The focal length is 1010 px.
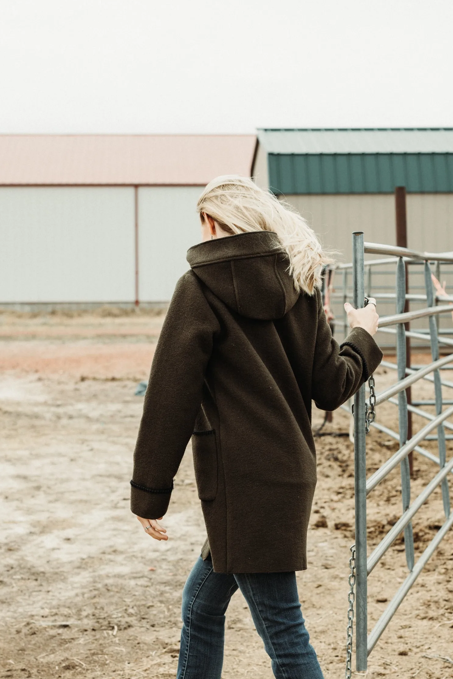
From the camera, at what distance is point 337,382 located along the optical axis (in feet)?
8.66

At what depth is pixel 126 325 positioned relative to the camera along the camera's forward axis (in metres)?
26.4

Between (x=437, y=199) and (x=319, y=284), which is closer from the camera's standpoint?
(x=319, y=284)

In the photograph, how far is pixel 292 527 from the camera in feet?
8.08

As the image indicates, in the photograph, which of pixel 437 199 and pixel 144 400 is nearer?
pixel 144 400

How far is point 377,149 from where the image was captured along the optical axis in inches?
760

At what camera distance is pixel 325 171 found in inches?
738

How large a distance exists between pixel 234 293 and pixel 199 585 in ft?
2.59

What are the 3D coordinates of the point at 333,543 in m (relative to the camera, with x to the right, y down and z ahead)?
(0.60, 1.15, 5.65)

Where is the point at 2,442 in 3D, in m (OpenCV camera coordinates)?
(-1.96, 0.90, 8.85)

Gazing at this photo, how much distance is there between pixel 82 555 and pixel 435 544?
191 cm

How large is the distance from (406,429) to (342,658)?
118cm

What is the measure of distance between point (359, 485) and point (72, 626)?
5.87ft

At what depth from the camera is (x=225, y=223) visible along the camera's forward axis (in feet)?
8.26

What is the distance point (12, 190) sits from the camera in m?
29.9

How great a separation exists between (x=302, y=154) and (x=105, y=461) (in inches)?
469

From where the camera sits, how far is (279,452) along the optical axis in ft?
8.09

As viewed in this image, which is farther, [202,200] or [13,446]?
[13,446]

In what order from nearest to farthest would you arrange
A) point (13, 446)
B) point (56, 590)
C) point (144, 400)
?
point (144, 400)
point (56, 590)
point (13, 446)

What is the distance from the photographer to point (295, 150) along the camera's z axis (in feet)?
62.3

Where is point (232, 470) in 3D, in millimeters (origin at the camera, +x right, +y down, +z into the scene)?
(14, 320, 2448)

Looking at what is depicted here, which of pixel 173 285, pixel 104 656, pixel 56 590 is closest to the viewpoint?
pixel 104 656

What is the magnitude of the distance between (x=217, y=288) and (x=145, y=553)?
3.26 m
